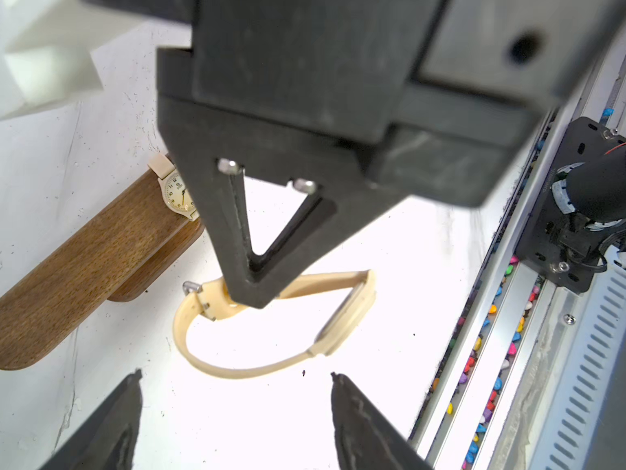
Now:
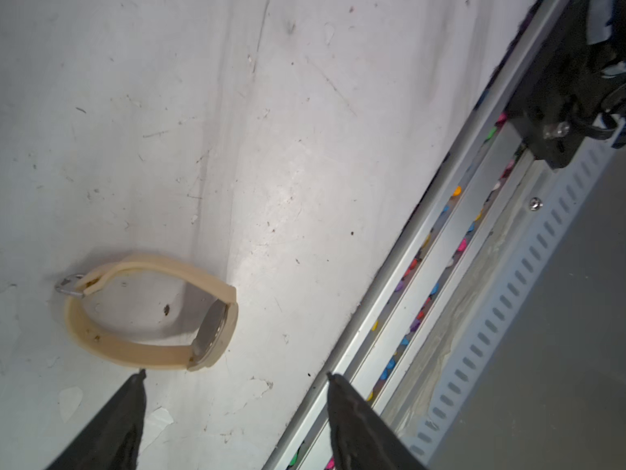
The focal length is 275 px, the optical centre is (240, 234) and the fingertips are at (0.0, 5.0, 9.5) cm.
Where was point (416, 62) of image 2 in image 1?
[434, 235]
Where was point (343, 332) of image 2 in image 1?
[421, 410]
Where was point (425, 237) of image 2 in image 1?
[475, 341]
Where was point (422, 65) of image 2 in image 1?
[439, 236]
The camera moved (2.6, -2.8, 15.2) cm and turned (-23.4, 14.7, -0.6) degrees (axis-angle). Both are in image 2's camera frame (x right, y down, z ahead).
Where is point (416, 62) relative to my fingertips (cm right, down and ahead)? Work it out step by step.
In image 1: (434, 235)
Lens distortion: small
With the camera's turn undone = (434, 235) rotated by (23.4, -14.7, 0.6) degrees = (353, 125)
Disparity in x = 353 - 416 = -63 px
Pixels from centre = 353 - 240 = 113 px
Depth = (focal length * move right - pixels from centre * move ahead) / disparity = (275 * 2.6 - 113 * 15.2) / (-63) = (715 - 1717.6) / (-63) = -1002.6 / (-63) = 15.9 cm
Right of the camera ~ 10.2 cm
Down from the camera ~ -9.4 cm
Offset = (right, down, depth) - fingertips = (10.2, -9.4, 15.9) - (0.0, 5.0, 9.5) = (10.2, -14.4, 6.4) cm
Between the fingers? no
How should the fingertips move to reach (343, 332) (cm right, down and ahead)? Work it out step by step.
In image 1: (421, 410)
Lens distortion: small, but non-square pixels can throw off triangulation
Depth by eye ~ 18.2 cm
Right of the camera ~ 6.9 cm
Down from the camera ~ 6.1 cm
Offset = (right, down, depth) - fingertips = (6.9, 6.1, 18.2) - (0.0, 5.0, 9.5) = (6.9, 1.1, 8.7) cm
Between the fingers? no
